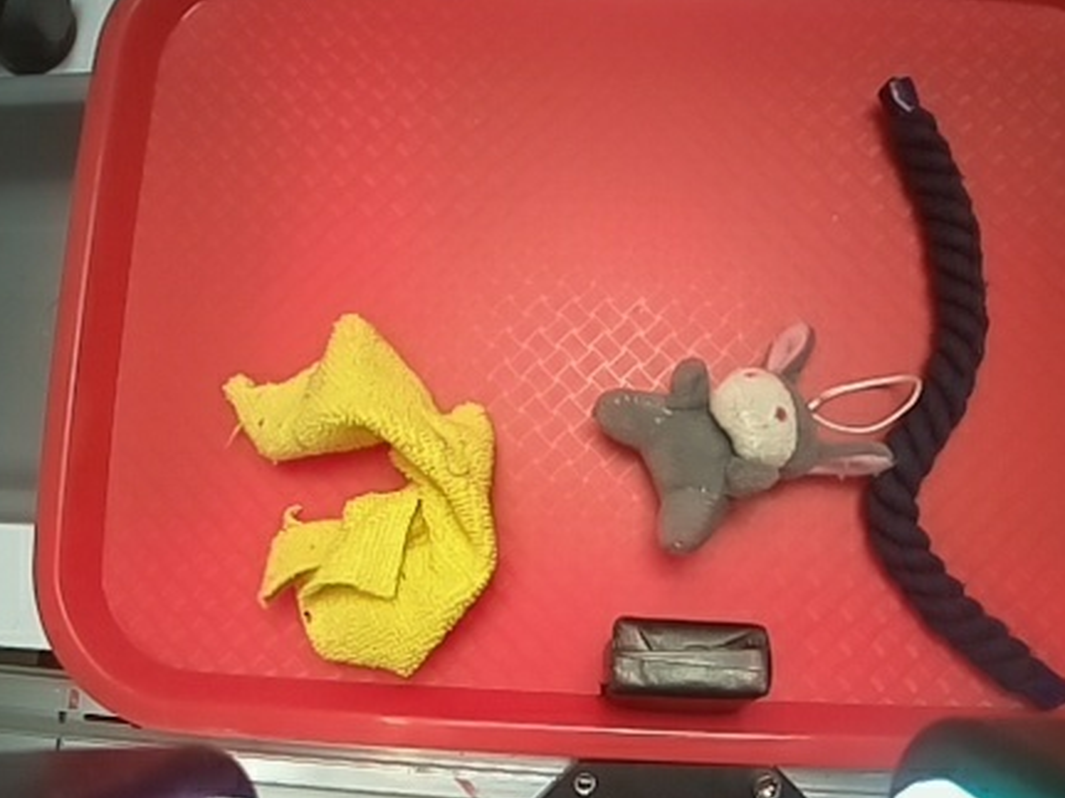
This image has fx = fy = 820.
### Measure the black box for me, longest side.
approx. 48 mm

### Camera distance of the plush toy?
approx. 258 mm

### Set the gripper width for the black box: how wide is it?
approx. 22 mm

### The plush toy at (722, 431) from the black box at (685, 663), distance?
approx. 73 mm

